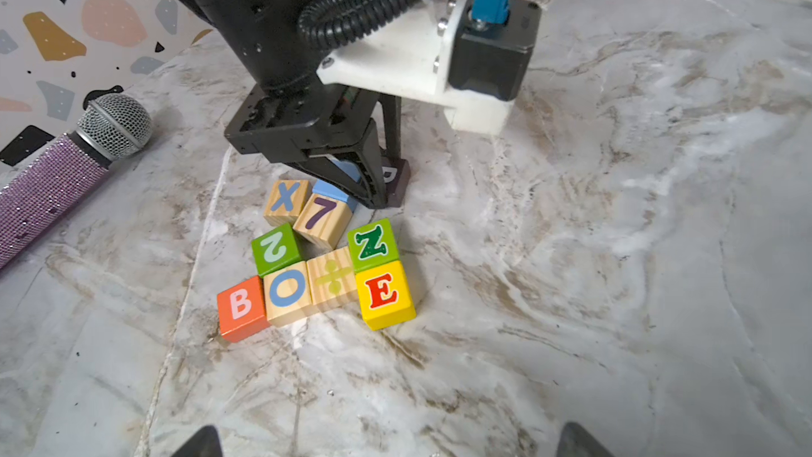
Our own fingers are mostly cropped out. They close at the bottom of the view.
Query: I need to line up with the cube at pixel column 288, row 294. How far sideways?
Result: Looks like 6.4 cm left.
Query: The microphone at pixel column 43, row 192 sideways from the fingers: how far?
Result: Estimate: 28.8 cm left.
Query: Is the block at pixel column 384, row 296 inside 30 cm of the manipulator's finger tips?
Result: yes
